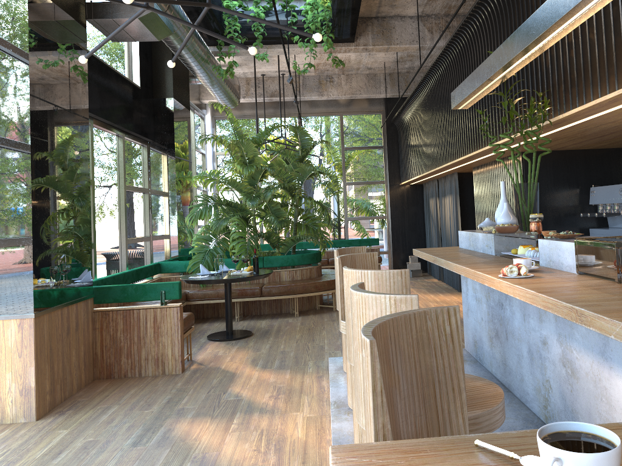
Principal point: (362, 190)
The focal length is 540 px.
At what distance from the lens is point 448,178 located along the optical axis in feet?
31.3

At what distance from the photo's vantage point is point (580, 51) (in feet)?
12.4

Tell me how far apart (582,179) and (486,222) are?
8.92ft

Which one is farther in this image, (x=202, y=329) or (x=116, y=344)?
(x=202, y=329)

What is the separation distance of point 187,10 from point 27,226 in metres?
3.72

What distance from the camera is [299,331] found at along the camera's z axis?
6.59 metres

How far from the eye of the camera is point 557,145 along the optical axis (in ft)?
19.1

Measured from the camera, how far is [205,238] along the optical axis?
26.2 ft

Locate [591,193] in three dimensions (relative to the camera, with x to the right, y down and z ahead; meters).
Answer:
(2.59, 0.04, 6.11)

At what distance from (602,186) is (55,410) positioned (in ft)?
18.2

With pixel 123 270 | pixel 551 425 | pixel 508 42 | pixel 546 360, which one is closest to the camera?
pixel 551 425

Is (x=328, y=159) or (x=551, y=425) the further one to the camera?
(x=328, y=159)

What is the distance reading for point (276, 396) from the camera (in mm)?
4217

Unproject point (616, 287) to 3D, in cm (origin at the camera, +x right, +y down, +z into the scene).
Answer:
(100, 39, 212)

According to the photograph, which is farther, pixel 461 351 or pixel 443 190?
pixel 443 190

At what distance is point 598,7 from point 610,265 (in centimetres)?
121

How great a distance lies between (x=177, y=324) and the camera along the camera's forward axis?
5.01 m

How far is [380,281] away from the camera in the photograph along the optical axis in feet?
8.46

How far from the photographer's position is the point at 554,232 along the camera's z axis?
302 cm

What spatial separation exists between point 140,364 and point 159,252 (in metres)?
3.20

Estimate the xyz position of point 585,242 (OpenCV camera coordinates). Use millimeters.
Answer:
(1032, 243, 2491)

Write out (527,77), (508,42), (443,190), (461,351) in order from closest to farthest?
(461,351), (508,42), (527,77), (443,190)

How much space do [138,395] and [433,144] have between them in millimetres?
5755
